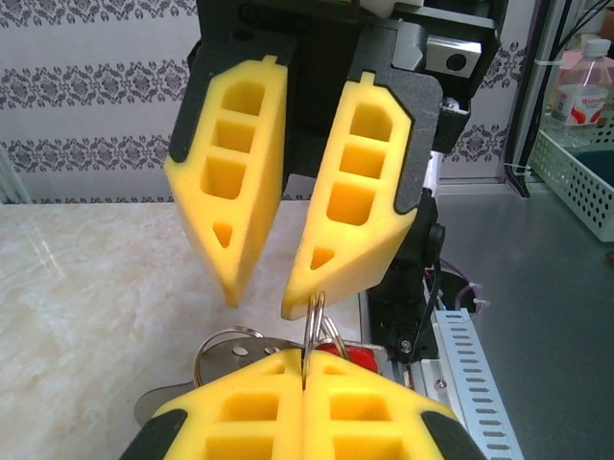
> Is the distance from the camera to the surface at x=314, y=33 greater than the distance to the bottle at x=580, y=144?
nope
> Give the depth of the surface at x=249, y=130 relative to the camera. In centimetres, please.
~10.0 cm
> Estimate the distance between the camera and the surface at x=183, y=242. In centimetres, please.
~60.6 cm
